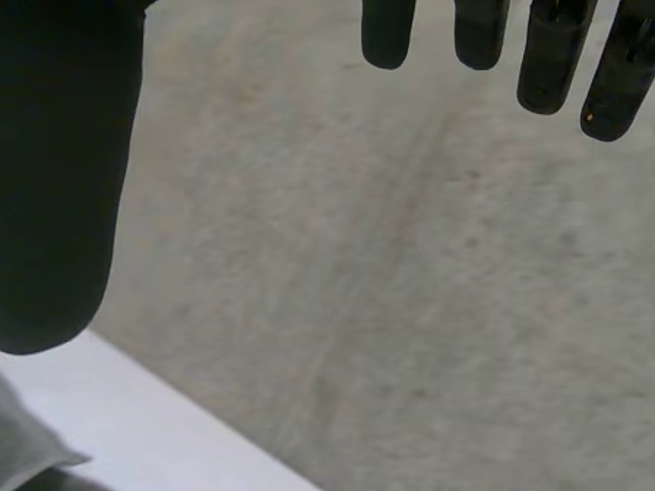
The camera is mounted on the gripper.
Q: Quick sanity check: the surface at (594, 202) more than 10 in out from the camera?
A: yep
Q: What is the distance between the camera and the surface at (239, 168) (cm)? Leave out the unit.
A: 78.9
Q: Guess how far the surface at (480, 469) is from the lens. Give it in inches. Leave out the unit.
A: 24.8
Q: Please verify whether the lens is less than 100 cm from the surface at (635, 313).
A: yep
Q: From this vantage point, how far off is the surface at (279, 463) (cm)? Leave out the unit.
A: 72.1
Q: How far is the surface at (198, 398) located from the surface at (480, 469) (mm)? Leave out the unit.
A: 381
